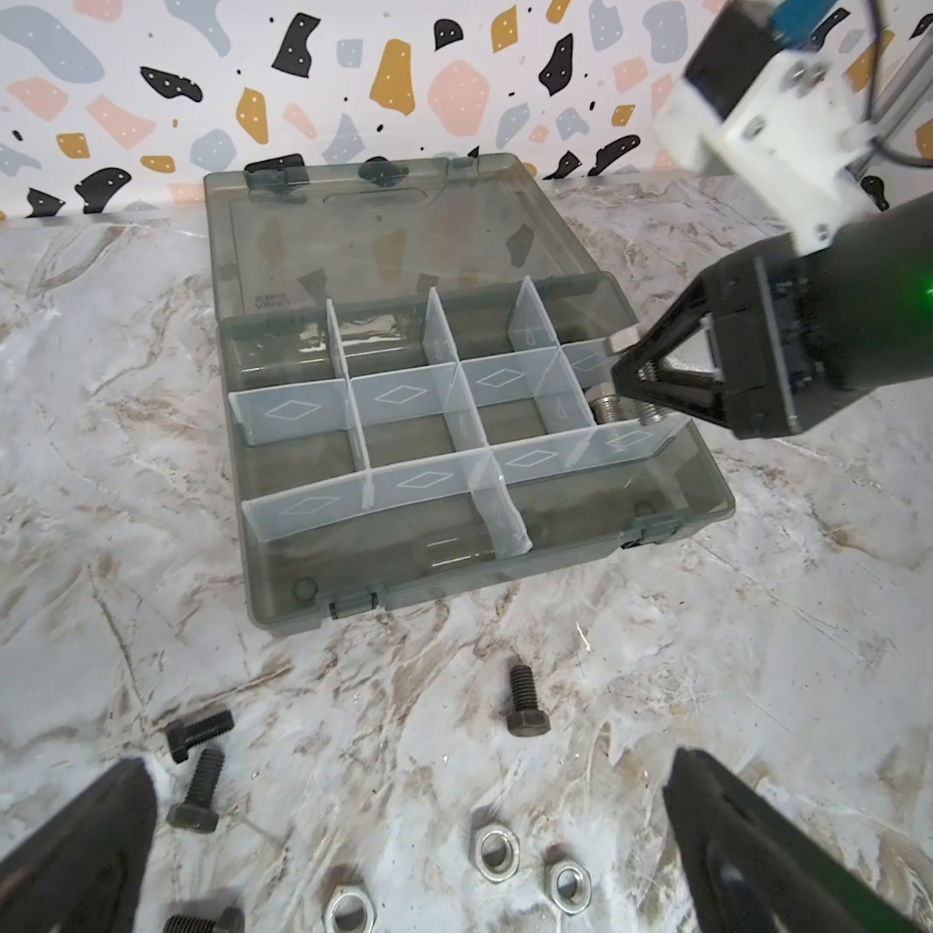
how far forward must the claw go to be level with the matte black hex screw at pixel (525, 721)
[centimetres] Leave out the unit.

14

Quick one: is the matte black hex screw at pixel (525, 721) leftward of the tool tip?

No

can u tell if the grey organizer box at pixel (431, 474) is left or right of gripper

right

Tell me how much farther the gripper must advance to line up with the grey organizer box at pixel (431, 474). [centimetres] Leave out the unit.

23

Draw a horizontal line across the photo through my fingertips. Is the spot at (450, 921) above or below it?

Below

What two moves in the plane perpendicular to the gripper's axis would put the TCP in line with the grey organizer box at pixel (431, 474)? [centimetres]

right: 1, then down: 5

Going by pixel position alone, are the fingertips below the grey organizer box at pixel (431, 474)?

Yes

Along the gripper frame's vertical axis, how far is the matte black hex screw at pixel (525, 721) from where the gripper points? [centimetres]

down: 15

